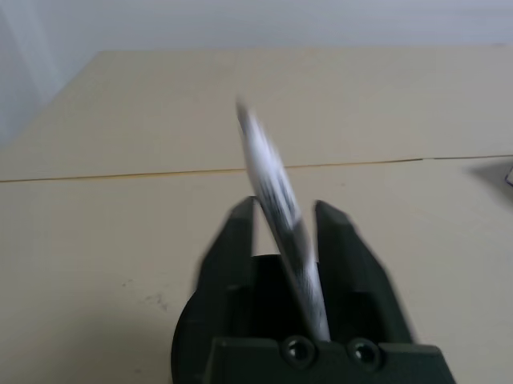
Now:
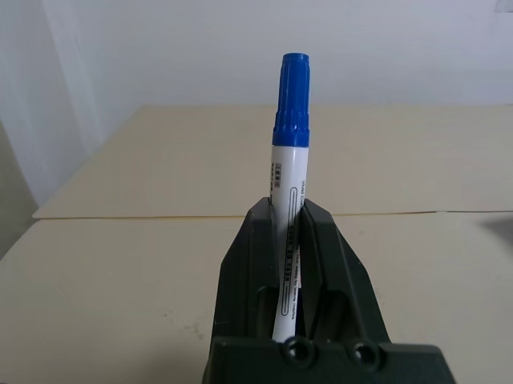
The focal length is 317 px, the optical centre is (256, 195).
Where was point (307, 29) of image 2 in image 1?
out of view
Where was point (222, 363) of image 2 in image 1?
on the gripper
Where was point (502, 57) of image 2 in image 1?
out of view
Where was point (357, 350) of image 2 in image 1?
on the gripper
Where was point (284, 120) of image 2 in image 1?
moved
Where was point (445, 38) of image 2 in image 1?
out of view
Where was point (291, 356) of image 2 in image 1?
on the gripper
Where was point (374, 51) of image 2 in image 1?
out of view
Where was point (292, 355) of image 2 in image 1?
on the gripper
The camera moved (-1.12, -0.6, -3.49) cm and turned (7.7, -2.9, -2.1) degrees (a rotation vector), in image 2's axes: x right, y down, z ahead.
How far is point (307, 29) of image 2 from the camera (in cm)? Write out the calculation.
Match in image 1: out of view, so can't triangulate
Depth ≈ 68.3 cm
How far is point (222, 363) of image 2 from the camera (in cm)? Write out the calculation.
Match in image 1: it moves with the camera, so can't triangulate
Depth ≈ 5.7 cm
